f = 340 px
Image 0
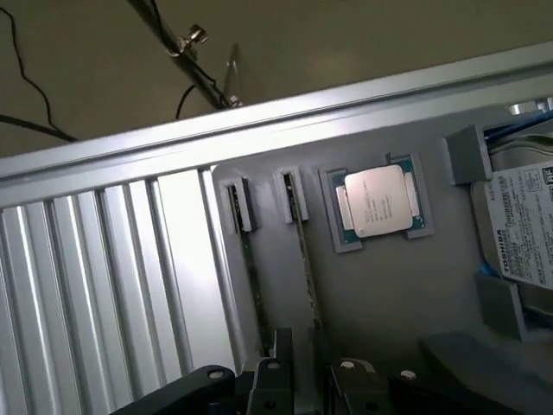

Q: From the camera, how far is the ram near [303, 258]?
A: 9.0 in
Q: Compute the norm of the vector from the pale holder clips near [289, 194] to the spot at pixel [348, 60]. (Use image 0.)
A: 40.4 in
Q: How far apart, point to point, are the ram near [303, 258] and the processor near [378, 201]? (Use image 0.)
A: 2.4 in
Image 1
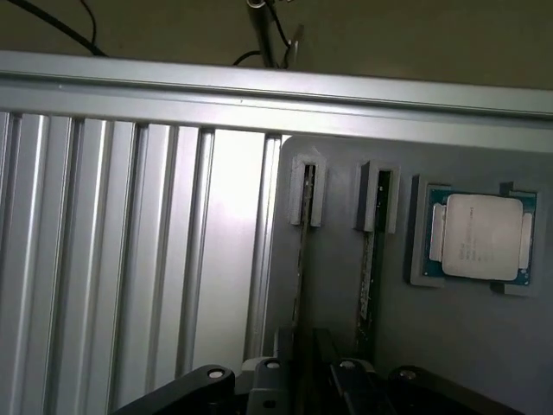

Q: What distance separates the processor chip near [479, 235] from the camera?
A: 6.7 in
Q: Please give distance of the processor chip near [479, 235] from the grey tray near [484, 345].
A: 2.4 in
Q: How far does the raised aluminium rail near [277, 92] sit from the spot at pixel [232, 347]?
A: 5.8 in
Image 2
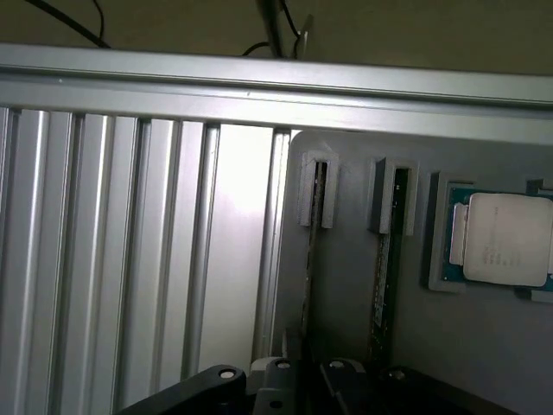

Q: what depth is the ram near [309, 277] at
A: 6.8 in
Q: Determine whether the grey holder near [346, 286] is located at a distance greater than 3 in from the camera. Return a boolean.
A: true
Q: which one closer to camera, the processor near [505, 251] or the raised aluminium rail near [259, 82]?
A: the processor
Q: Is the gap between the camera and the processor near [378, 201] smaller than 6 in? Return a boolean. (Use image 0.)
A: false
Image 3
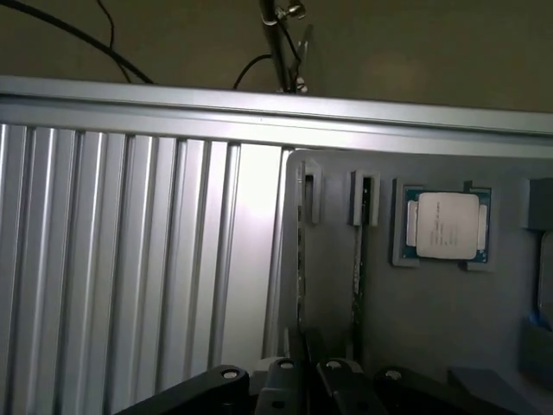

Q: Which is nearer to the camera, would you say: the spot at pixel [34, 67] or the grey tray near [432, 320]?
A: the grey tray near [432, 320]
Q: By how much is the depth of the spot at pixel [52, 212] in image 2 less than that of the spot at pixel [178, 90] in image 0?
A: 35.8 in
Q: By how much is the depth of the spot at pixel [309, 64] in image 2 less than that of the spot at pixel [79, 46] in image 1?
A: 36.1 in
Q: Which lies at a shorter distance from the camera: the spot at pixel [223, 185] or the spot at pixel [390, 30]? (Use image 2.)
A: the spot at pixel [223, 185]
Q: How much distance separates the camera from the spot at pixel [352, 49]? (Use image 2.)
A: 40.1 in
